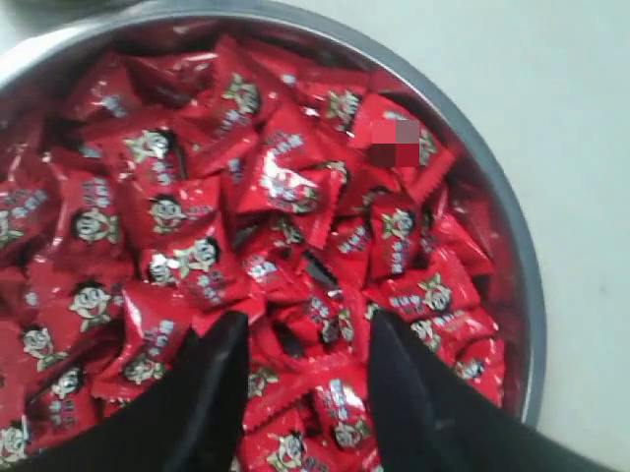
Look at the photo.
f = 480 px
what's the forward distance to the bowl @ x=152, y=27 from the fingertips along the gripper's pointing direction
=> ~8.4 centimeters
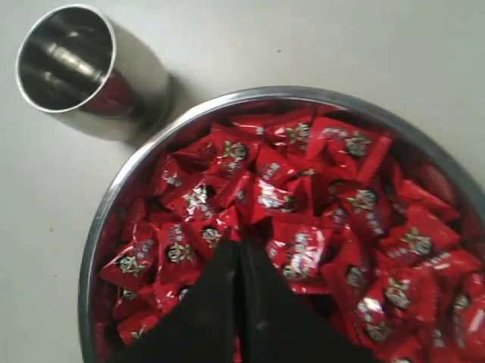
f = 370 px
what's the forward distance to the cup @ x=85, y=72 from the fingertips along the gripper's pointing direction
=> ~15.2 centimeters
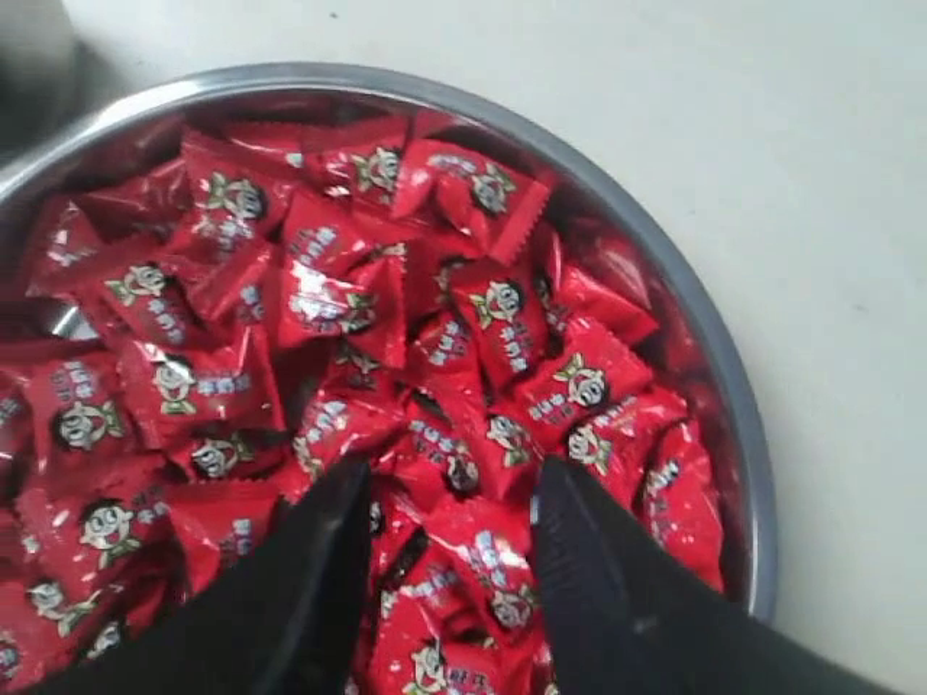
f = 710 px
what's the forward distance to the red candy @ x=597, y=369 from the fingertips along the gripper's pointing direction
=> ~8.1 centimeters
